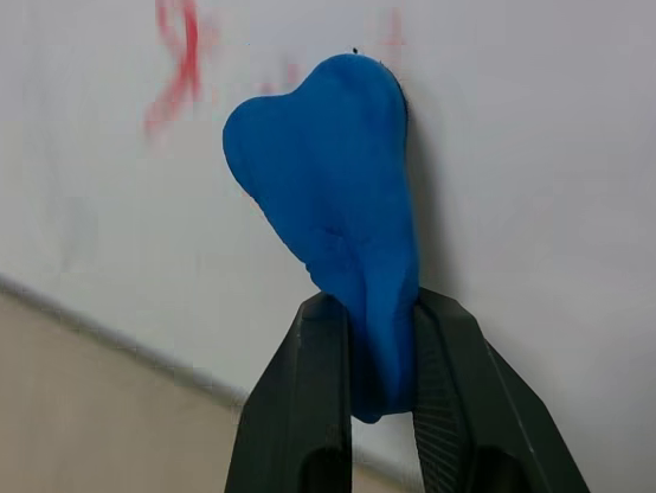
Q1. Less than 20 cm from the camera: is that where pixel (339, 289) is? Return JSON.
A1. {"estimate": true}

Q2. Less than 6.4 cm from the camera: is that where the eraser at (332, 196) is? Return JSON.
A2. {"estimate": false}

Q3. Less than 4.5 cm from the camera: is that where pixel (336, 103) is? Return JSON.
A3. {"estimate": false}

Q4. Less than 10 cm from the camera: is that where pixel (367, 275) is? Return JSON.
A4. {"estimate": true}

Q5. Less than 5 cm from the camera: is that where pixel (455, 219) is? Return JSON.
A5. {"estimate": false}

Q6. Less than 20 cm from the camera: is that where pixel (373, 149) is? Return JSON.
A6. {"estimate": true}

